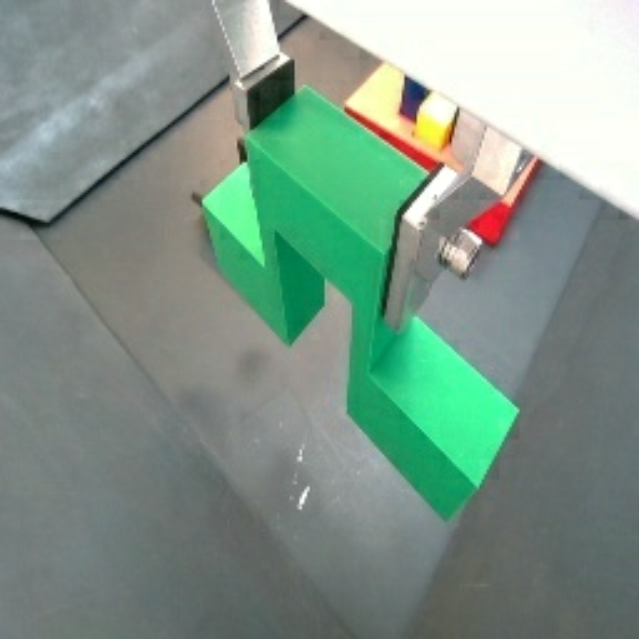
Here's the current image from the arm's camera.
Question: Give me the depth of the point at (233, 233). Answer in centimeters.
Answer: 19.9 centimeters, roughly.

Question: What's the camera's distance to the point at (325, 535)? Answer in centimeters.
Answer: It's roughly 34.3 centimeters from the lens.

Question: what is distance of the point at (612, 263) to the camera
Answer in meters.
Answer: About 0.413 meters.

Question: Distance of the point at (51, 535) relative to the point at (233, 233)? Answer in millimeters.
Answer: Close to 191 millimeters.

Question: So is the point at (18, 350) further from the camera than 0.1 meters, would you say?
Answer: Yes

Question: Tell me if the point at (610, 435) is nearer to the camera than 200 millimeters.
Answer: No

